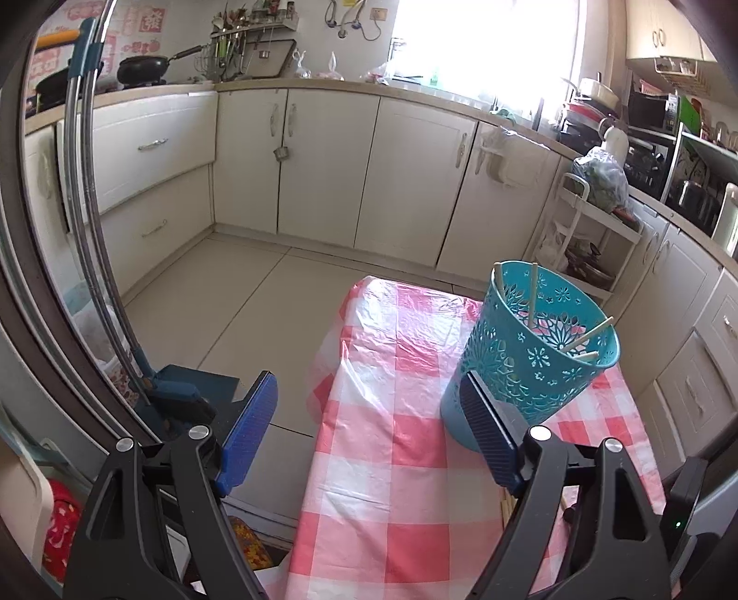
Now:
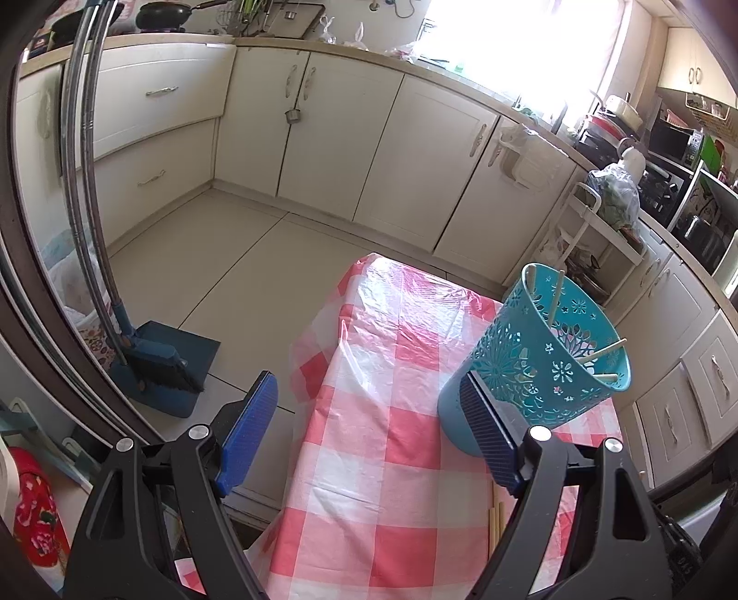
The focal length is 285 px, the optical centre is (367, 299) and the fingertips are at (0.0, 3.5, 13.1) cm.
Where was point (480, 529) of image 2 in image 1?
[495, 522]
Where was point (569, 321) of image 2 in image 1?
[556, 310]
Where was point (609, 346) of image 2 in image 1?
[597, 327]
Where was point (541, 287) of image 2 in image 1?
[520, 283]
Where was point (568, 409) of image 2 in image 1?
[556, 393]
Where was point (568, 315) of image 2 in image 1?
[554, 304]
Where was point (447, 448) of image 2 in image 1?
[452, 447]
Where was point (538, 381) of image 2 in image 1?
[518, 370]
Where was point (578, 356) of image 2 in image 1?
[570, 342]
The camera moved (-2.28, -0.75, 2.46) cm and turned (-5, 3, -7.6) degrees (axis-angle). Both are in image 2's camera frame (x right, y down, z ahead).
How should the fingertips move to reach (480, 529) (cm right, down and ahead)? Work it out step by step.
In image 1: (495, 522)
Lens distortion: too large to triangulate
Depth by eye: about 17.6 cm
Right of the camera: about 10.2 cm
Down from the camera: about 20.6 cm
Offset = (right, down, depth) - fingertips = (10.2, 20.6, 17.6) - (0.0, 3.5, 13.1) = (10.2, 17.1, 4.5) cm
Would the fingertips close on that exact spot? no
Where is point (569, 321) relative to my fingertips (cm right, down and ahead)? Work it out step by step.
In image 1: (556, 310)
Lens distortion: too large to triangulate
Depth by eye: about 22.7 cm
Right of the camera: about 19.9 cm
Down from the camera: about 2.1 cm
Offset = (right, down, depth) - fingertips = (19.9, 2.1, 22.7) - (0.0, 3.5, 13.1) = (19.9, -1.4, 9.6) cm
Would the fingertips close on that exact spot? no
